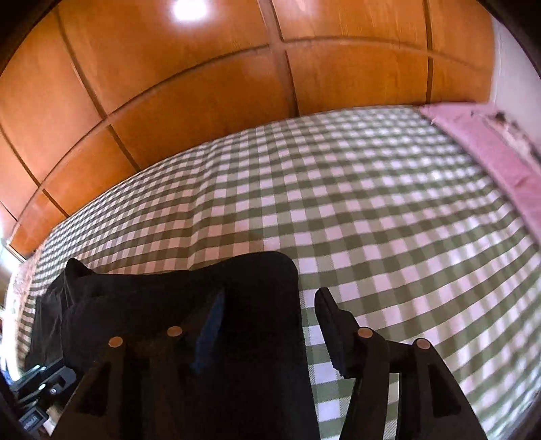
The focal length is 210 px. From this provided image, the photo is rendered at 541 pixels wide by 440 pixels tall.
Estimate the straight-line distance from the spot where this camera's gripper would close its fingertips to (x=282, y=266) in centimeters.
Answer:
4.5

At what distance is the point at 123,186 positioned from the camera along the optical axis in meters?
0.384

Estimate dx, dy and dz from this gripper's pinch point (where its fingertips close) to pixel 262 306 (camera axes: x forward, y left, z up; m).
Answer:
(0.023, 0.005, -0.019)

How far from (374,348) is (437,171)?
0.278 meters

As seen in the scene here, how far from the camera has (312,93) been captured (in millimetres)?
365

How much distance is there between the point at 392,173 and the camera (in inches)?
8.75

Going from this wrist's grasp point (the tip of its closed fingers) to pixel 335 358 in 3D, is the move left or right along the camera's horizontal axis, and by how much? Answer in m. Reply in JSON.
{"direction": "right", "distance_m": 0.028}

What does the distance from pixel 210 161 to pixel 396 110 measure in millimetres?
408

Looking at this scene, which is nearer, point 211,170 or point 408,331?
point 408,331

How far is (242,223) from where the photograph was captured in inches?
8.70

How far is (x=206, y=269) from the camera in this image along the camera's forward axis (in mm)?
185

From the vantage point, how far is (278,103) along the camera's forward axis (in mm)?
377

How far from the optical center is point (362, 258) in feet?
0.549

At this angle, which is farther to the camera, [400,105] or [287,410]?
[400,105]

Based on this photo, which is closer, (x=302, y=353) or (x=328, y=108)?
(x=302, y=353)

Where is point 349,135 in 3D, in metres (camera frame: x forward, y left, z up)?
(0.288, -0.132, 0.159)

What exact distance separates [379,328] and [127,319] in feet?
0.755

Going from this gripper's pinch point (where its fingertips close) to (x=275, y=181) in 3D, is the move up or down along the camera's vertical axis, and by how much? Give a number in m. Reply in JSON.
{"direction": "up", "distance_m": 0.103}

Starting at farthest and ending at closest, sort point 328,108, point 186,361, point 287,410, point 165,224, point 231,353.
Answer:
point 328,108, point 165,224, point 231,353, point 287,410, point 186,361

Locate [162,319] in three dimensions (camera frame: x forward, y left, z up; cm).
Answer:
(15.7, 9.5, -7.7)

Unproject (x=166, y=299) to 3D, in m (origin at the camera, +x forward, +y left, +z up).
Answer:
(0.170, 0.095, -0.061)

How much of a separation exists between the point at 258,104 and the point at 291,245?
0.339 meters

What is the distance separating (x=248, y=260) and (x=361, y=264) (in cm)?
10.0

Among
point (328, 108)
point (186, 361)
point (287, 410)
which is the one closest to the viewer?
point (186, 361)

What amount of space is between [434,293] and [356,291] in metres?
0.076

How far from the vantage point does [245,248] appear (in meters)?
0.202

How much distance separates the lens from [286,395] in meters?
0.106
